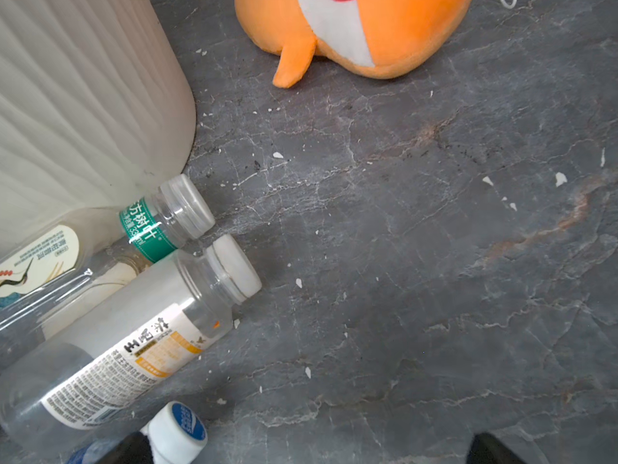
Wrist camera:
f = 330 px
**Question:** Using clock directions with 12 straight ahead, is the white-labelled bottle at (85, 374) nearer 9 o'clock or 3 o'clock for someone in front of the camera facing it?
**Answer:** 3 o'clock

**Question:** Which way, left or right in the camera view, would the orange plush shark at (376, 19) need to slide to close the horizontal gap with the blue-capped bottle at (175, 431)?
**Answer:** Left

**Question:** Turn the image upside down: which of the white-labelled bottle at (85, 374) or the orange plush shark at (376, 19) would now appear higher?
**Answer:** The white-labelled bottle

**Question:** Told to pick the object farther right in the photo, which should the robot choose: the orange plush shark at (376, 19) or the blue-capped bottle at (175, 431)?
**Answer:** The orange plush shark

**Question:** If the white-labelled bottle at (85, 374) were reflected across the gripper in the camera view, which side of the gripper would it end up on, left or right?
**Answer:** Right

